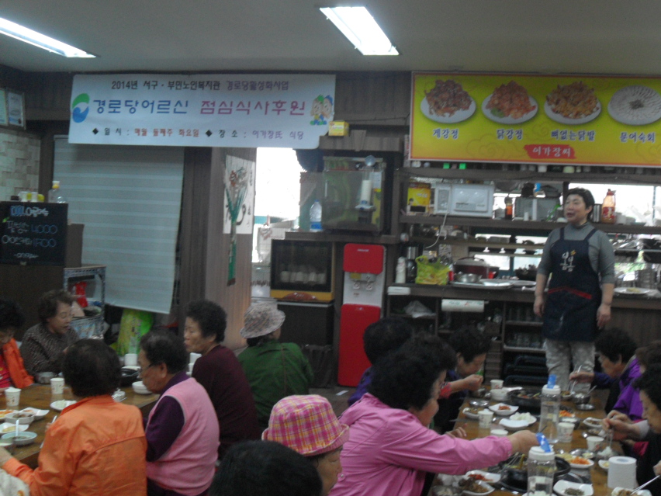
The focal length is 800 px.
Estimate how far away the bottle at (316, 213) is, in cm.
686.4
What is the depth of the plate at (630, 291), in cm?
617.9
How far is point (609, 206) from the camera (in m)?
6.153
